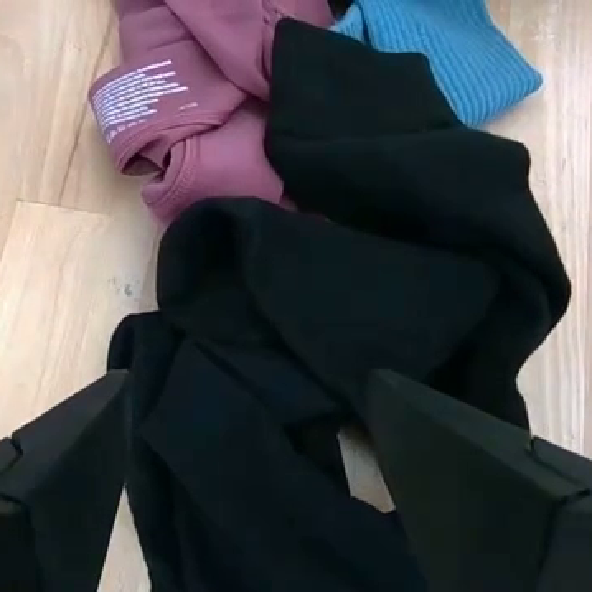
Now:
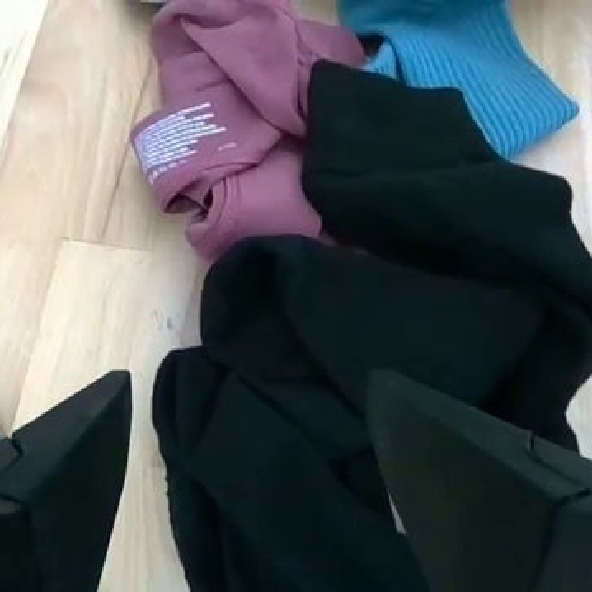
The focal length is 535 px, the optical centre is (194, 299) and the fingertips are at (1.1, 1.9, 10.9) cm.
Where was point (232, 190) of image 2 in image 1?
[191, 151]
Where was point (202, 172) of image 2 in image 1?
[161, 132]
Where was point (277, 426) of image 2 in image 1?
[233, 392]
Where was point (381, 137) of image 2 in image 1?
[345, 101]
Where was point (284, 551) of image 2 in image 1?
[237, 517]
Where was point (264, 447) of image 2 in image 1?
[219, 413]
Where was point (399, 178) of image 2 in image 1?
[362, 142]
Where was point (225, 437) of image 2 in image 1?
[179, 403]
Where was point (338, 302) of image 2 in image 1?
[297, 267]
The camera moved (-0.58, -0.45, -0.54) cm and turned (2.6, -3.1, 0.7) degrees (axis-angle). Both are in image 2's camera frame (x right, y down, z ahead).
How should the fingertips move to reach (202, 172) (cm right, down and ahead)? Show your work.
Same point in image 1: (161, 132)
Lens distortion: small
Corrected for the turn = (161, 132) rotated by (-2.6, 3.1, -0.7) degrees = (188, 159)
Parallax in x = 188 − 202 = -14 px
Pixels from centre = 188 − 194 = -6 px
Depth = (focal length × move right − pixels from centre × move ahead) / parallax = (535 × (-0.58) − (-6) × (-0.54)) / (-14) = (-310.3 − 3.24) / (-14) = -313.54 / (-14) = 22.4 cm
Right of the camera = (x − centre x) × depth / focal length = (202 − 194) × 22.4 / 535 = 0.3 cm
Down from the camera = (y − centre y) × depth / focal length = (172 − 299) × 22.4 / 535 = -5.3 cm
From the fingertips = (right, down, depth) − fingertips = (0.3, -5.3, 22.4) − (1.1, 1.9, 10.9) = (-0.8, -7.2, 11.5) cm
Between the fingers? no
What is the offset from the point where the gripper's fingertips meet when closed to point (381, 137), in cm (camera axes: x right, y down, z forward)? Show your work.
Same point in image 1: (345, 101)
Lens distortion: small
Corrected for the turn = (345, 101) rotated by (-2.6, 3.1, -0.7) degrees = (372, 123)
Parallax in y = 123 − 137 = -14 px
Pixels from centre = 123 − 299 = -176 px
Depth = (focal length × move down − pixels from centre × move ahead) / parallax = (535 × (-0.45) − (-176) × (-0.54)) / (-14) = (-240.75 − 95.04) / (-14) = -335.79 / (-14) = 24.0 cm
Right of the camera = (x − centre x) × depth / focal length = (381 − 194) × 24.0 / 535 = 8.4 cm
Down from the camera = (y − centre y) × depth / focal length = (137 − 299) × 24.0 / 535 = -7.3 cm
From the fingertips = (right, down, depth) − fingertips = (8.4, -7.3, 24.0) − (1.1, 1.9, 10.9) = (7.3, -9.2, 13.1) cm
Between the fingers? no
